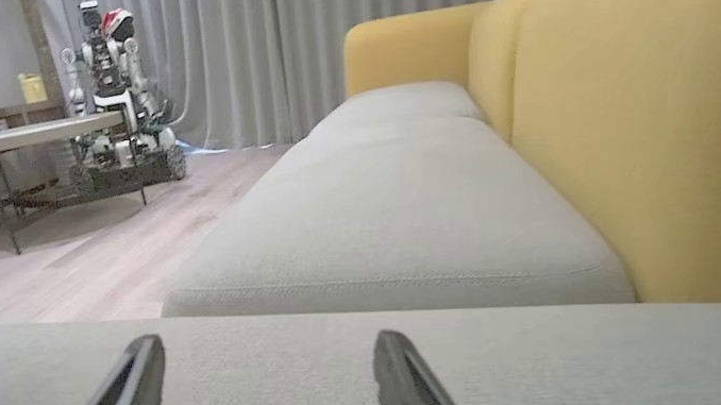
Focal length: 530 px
[INFO] pixel (479, 225) depth from viewpoint: 65.7 cm
[INFO] additional distance pixel (488, 174) beyond pixel (651, 185): 25.8 cm
[INFO] Euclidean pixel (351, 169)–pixel (479, 225): 33.7 cm
